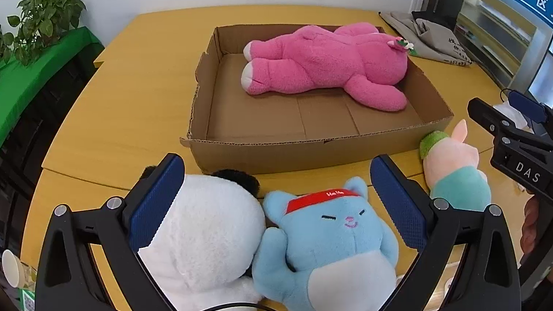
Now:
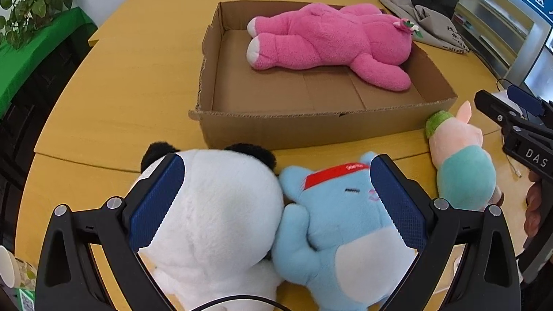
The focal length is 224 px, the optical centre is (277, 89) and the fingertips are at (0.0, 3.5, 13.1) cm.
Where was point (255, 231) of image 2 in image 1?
[234, 251]
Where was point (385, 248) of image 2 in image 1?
[359, 273]
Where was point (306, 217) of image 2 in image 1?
[285, 240]
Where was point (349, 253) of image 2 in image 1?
[322, 276]
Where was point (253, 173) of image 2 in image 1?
[234, 198]
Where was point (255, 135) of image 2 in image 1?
[242, 161]
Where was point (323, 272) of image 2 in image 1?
[297, 292]
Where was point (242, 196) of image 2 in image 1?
[220, 219]
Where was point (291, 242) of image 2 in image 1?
[269, 262]
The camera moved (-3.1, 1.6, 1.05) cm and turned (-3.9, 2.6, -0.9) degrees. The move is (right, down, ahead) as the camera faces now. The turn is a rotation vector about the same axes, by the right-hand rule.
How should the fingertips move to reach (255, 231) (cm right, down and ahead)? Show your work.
In image 1: (234, 251)
Lens distortion: too large to triangulate
Depth ~ 15.0 cm
Right of the camera ~ -1.7 cm
Down from the camera ~ 11.2 cm
Offset = (right, down, depth) - fingertips = (-1.7, 11.2, 15.0) - (0.0, 3.5, 13.1) = (-1.7, 7.7, 1.9) cm
If I closed now, would that point be between the fingertips? no
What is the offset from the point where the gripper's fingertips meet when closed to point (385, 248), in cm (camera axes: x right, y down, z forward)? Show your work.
In image 1: (359, 273)
Lens distortion: too large to triangulate
Depth ~ 14.0 cm
Right of the camera ~ 9.3 cm
Down from the camera ~ 13.7 cm
Offset = (right, down, depth) - fingertips = (9.3, 13.7, 14.0) - (0.0, 3.5, 13.1) = (9.3, 10.2, 0.9) cm
If I closed now, would that point be between the fingertips? no
